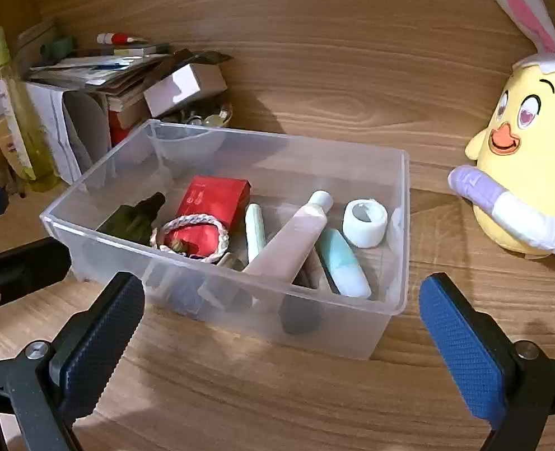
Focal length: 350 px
[INFO] the spot at 329,162 vs the spot at 327,435 nearer camera: spot at 327,435
[INFO] the spot at 66,153 vs the spot at 385,377 nearer camera: spot at 385,377
[INFO] distance camera to the spot at 164,65 (metres): 0.324
[INFO] the spot at 257,1 range from camera (metres): 0.314
